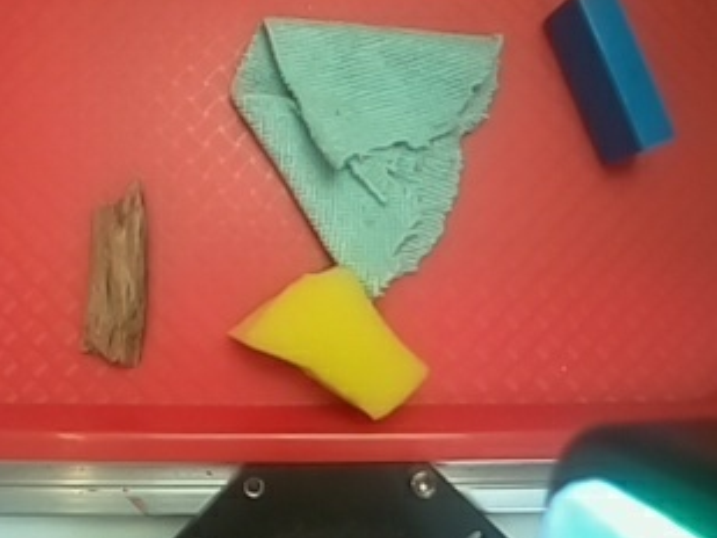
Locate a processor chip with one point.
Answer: not found
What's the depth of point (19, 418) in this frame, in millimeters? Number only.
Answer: 258
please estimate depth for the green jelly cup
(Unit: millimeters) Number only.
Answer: green jelly cup not visible
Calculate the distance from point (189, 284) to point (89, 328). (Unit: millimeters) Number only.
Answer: 39
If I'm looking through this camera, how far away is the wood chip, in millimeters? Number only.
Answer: 262
